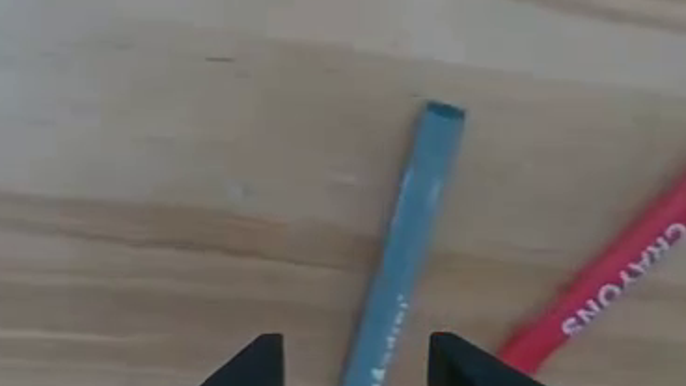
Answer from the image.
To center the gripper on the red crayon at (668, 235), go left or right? right
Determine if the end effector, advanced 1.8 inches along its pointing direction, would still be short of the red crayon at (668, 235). no
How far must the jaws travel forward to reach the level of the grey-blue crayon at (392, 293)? 2.4 centimeters
